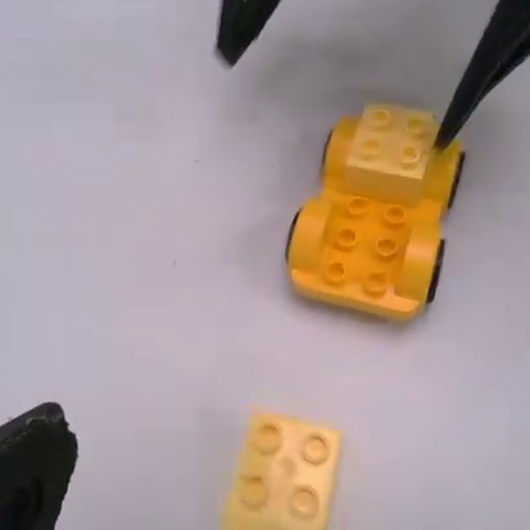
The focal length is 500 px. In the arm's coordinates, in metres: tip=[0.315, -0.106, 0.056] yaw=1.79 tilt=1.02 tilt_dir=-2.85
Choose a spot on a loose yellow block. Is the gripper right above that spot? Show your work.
Loose yellow block: pixel (280, 483)
Going straight down, the gripper lands at: (346, 491)
Gap right in the image ≈ -0.018 m
Gap up in the image ≈ 0.000 m
Image right, in the arm's axes = (cos(yaw), sin(yaw)) = (cos(1.79), sin(1.79)) = (-0.217, 0.976)
Image up, in the arm's axes = (-sin(yaw), cos(yaw)) = (-0.976, -0.217)
Move = gap right × image right + gap up × image up = -0.018 × (-0.217, 0.976) + 0.000 × (-0.976, -0.217) = (0.004, -0.018) m
New position = tip + move = (0.315, -0.106) + (0.004, -0.018) = (0.319, -0.124) m
Distance to move = √(0.004² + (-0.018)²) = 0.018 m
Lined up (within 0.02 m)? 0.018 < 0.02, so yes
